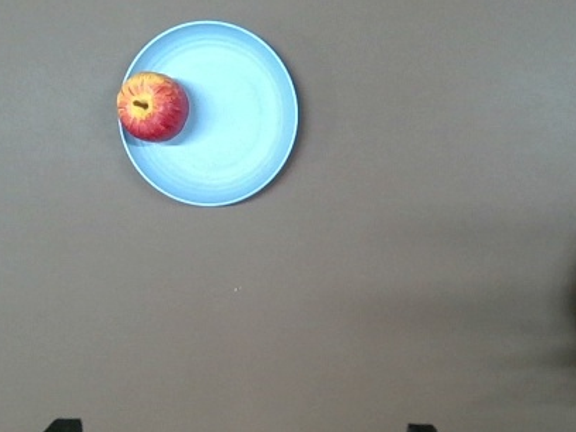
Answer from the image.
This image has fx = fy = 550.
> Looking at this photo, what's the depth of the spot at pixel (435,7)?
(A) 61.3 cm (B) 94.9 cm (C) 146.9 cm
(A)
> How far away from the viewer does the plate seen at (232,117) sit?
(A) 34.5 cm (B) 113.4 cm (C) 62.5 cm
(C)
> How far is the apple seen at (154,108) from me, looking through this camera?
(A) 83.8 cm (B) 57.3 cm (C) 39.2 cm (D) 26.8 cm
(B)
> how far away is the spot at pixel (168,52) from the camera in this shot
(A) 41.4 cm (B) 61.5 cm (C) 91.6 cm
(B)
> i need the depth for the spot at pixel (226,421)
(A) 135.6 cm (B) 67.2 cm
(B)
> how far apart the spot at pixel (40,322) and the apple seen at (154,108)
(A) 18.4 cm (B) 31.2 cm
(B)
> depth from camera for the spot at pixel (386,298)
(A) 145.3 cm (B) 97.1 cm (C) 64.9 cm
(C)
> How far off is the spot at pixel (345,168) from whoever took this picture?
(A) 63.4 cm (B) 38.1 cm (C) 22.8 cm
(A)
